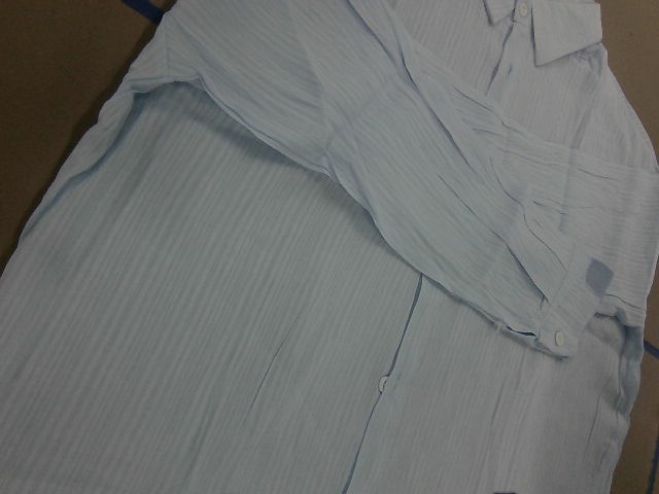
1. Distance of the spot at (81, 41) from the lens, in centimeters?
26.6 cm from the camera.
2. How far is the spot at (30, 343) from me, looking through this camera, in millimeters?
Roughly 244 mm.
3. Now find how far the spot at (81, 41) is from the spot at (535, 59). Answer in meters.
It's about 0.392 m.
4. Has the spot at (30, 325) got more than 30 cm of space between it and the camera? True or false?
false
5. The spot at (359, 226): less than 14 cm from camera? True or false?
false
